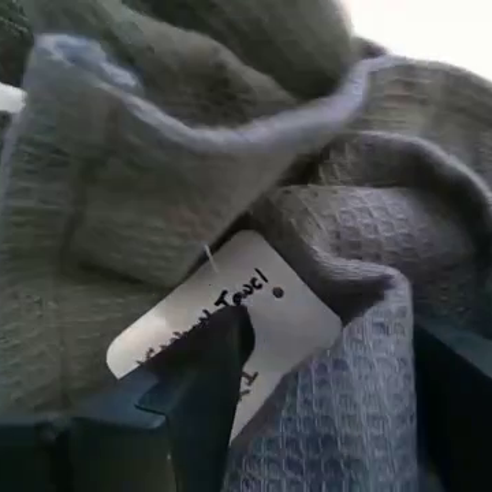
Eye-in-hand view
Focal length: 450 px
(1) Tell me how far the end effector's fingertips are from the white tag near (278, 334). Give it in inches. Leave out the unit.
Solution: 0.6
